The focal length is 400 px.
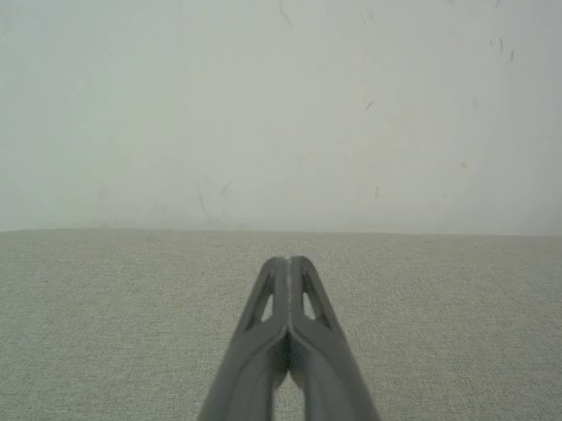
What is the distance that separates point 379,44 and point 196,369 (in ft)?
1.247

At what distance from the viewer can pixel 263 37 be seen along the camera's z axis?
0.439 m

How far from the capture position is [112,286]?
361 millimetres

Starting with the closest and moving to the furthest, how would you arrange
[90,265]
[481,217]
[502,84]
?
[90,265]
[502,84]
[481,217]

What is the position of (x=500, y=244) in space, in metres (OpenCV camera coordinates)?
(0.244, 0.038, 0.433)

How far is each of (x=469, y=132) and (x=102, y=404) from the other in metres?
0.486

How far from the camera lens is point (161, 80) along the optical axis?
46.1 centimetres

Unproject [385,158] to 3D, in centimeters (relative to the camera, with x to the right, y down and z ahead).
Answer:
(13.6, -6.8, 51.6)

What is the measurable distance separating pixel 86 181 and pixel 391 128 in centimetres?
39.5

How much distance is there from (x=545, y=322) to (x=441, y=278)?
91 mm

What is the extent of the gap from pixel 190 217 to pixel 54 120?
20.1 cm

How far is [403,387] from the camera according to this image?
25.4cm

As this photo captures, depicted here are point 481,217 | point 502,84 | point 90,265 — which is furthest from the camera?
point 481,217

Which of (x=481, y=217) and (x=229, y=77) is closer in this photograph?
(x=229, y=77)

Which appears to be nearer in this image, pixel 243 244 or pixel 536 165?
pixel 243 244

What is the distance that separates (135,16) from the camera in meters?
0.427

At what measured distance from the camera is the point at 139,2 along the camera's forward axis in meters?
0.420

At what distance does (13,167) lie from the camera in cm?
52.1

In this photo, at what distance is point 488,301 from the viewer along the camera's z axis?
13.28 inches

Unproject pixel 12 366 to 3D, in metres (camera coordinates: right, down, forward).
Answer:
(-0.182, 0.106, 0.276)

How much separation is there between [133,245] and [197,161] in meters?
0.135

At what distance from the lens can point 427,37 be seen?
0.442 meters

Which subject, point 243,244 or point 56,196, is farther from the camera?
point 56,196
